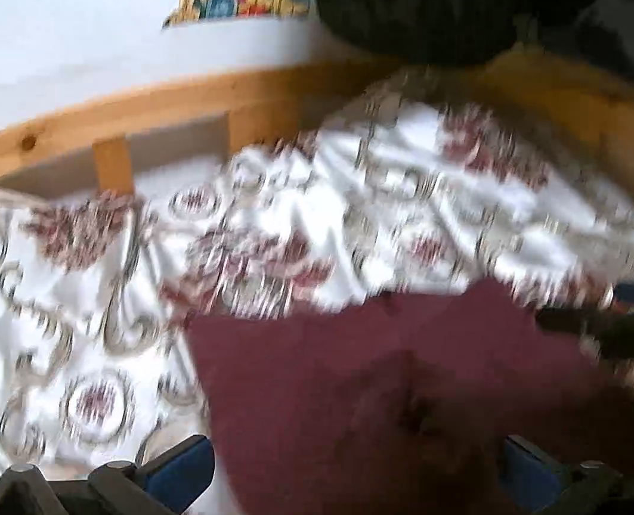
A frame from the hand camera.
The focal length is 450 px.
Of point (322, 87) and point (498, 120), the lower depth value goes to point (498, 120).
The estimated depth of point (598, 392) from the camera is 10.3 inches.
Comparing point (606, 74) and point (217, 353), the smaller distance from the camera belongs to point (217, 353).
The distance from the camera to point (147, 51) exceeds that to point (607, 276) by 8.6 inches.
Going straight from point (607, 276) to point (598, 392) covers 5.2 inches.
